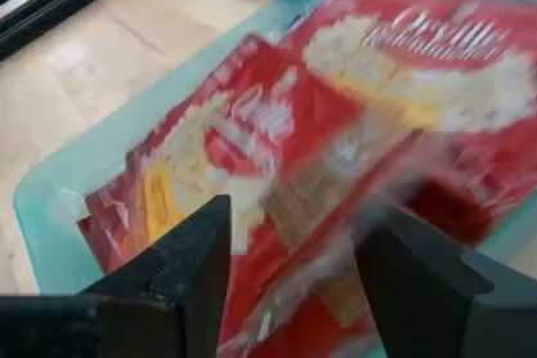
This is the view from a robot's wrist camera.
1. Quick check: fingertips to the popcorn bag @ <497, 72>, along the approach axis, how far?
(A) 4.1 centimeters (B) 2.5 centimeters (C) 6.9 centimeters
(C) 6.9 centimeters
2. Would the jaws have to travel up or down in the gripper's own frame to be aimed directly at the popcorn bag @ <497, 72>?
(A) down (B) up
(B) up
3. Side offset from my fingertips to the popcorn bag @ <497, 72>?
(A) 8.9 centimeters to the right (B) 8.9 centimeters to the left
(A) 8.9 centimeters to the right
